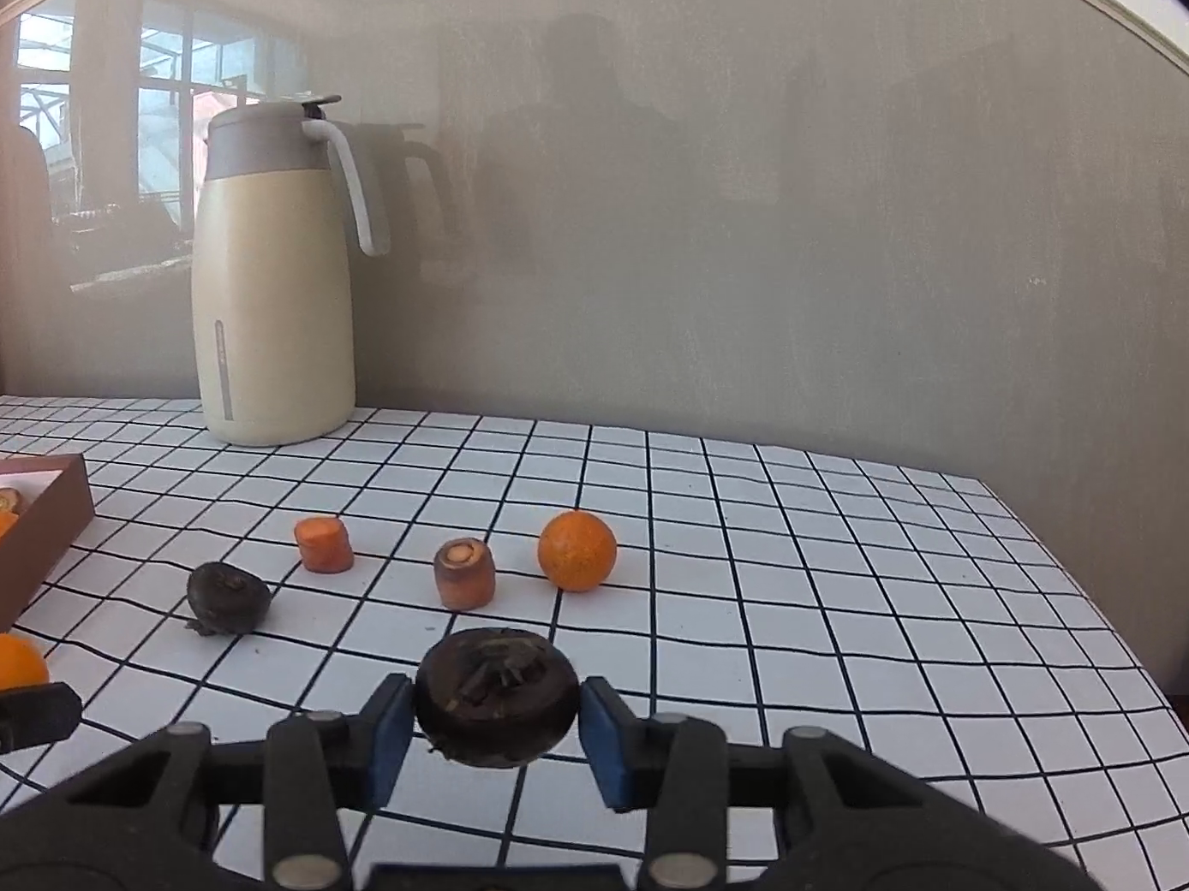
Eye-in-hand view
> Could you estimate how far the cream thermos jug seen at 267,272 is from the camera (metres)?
The cream thermos jug seen at 267,272 sits 0.417 m from the camera.
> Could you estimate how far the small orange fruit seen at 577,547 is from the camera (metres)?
The small orange fruit seen at 577,547 sits 0.304 m from the camera.
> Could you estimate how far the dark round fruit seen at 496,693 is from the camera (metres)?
The dark round fruit seen at 496,693 sits 0.137 m from the camera.
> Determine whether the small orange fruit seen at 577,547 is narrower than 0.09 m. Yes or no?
yes
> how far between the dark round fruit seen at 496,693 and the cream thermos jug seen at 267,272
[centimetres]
The cream thermos jug seen at 267,272 lies at a distance from the dark round fruit seen at 496,693 of about 39.8 cm.
